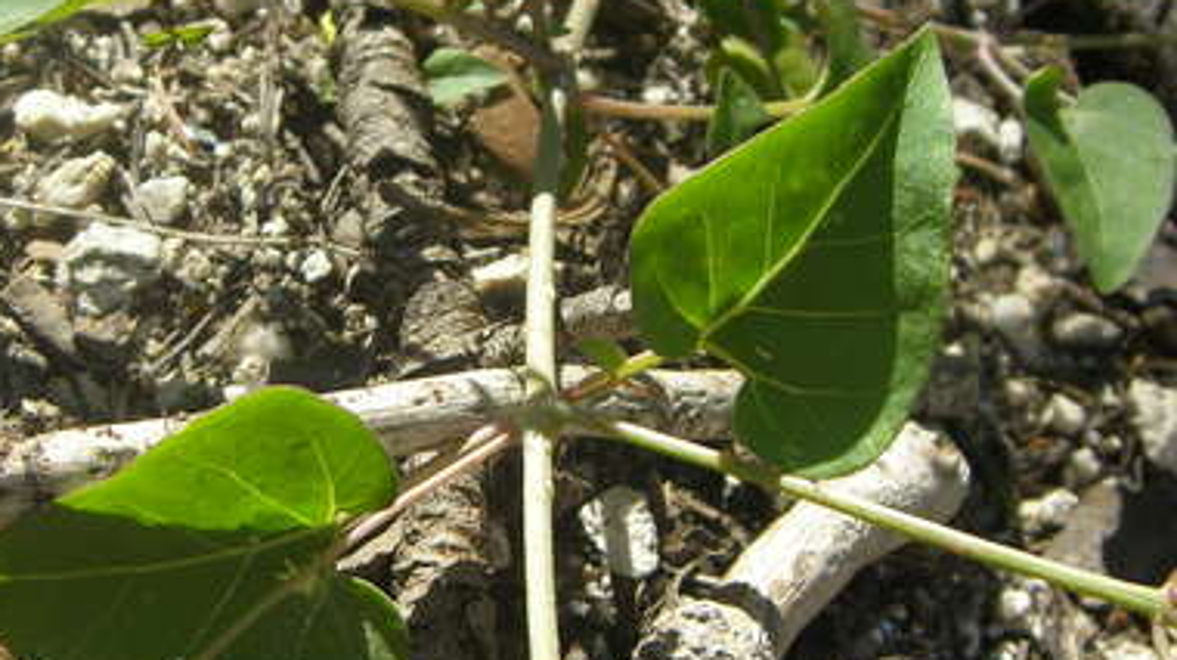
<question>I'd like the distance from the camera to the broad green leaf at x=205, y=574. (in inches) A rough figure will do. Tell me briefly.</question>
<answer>The camera sees the broad green leaf at x=205, y=574 at a depth of 8 inches.</answer>
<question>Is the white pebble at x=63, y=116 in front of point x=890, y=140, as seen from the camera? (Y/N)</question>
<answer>N</answer>
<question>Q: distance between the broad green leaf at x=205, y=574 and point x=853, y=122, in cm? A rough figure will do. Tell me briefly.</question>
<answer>Taking depth into account, the broad green leaf at x=205, y=574 and point x=853, y=122 are 8 centimeters apart.</answer>
